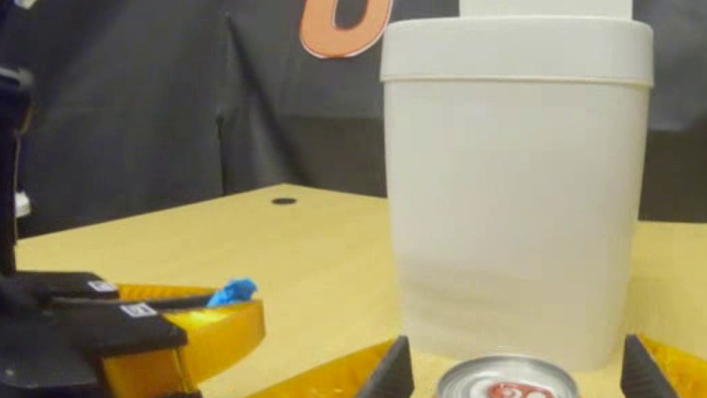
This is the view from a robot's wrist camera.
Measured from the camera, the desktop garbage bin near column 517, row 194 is 27.0 cm away.
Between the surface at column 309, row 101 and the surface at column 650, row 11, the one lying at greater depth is the surface at column 309, row 101.
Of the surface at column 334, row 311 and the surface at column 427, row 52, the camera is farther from the surface at column 334, row 311.
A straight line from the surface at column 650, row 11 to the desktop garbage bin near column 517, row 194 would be 58.2 cm long.
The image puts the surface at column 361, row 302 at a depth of 46.6 cm.
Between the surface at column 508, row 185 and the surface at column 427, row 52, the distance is 11.5 cm.
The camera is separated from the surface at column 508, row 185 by 27.1 cm.
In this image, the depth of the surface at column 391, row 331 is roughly 40.1 cm.
